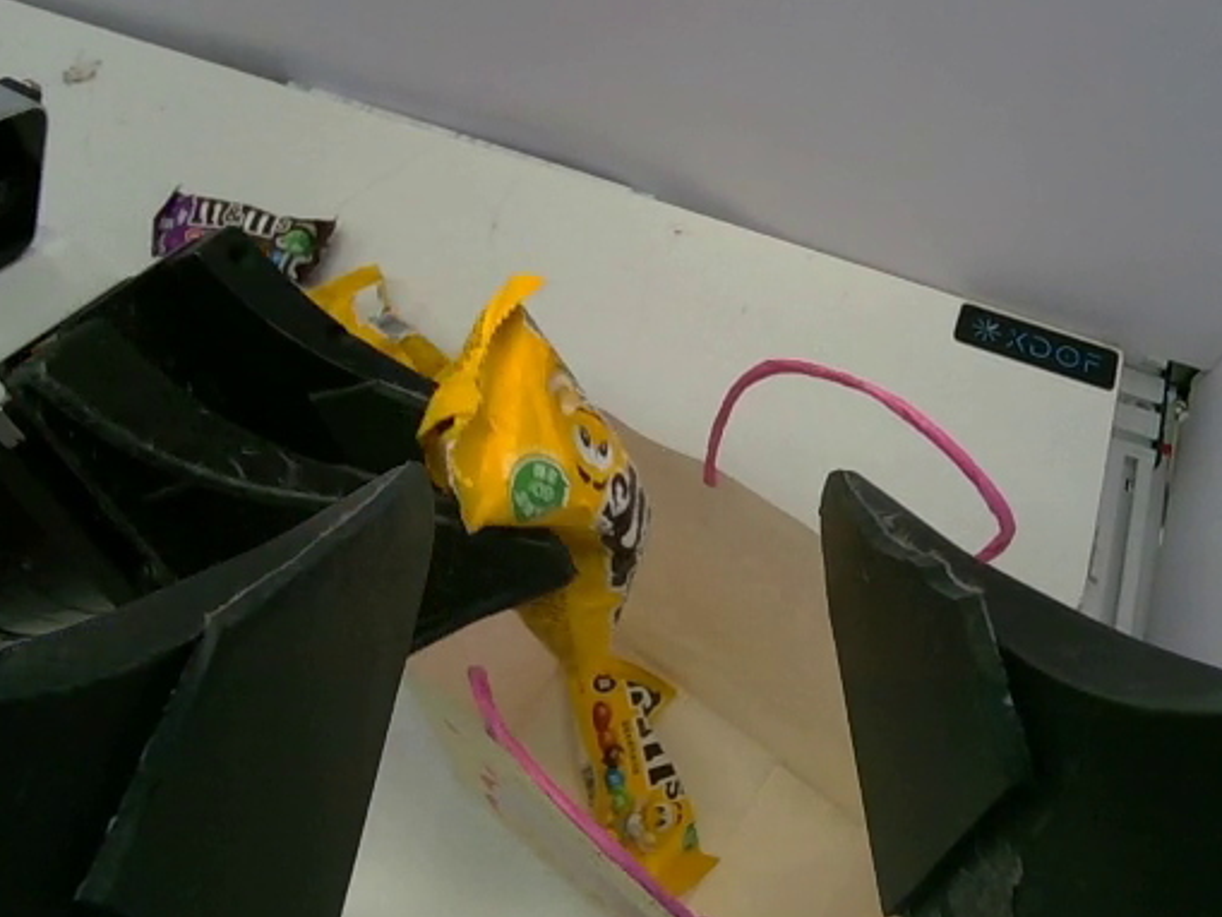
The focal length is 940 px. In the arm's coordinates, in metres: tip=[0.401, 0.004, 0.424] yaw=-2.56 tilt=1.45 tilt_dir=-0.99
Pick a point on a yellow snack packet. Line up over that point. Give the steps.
Yellow snack packet: at (512, 438)
Where the gripper would land: (633, 823)
Error right in the picture ≈ -0.025 m
Error up in the picture ≈ 0.028 m
Picture right, in the arm's axes = (cos(yaw), sin(yaw)) = (cos(-2.56), sin(-2.56)) = (-0.836, -0.549)
Picture up, in the arm's axes = (-sin(yaw), cos(yaw)) = (0.549, -0.836)
Move = error right × picture right + error up × picture up = -0.025 × (-0.836, -0.549) + 0.028 × (0.549, -0.836) = (0.036, -0.010) m
New position = tip + move = (0.401, 0.004) + (0.036, -0.010) = (0.437, -0.006) m
Distance to move = √(0.036² + (-0.010)²) = 0.037 m
Lined up before moving (within 0.02 m)? 0.037 ≥ 0.02, so no
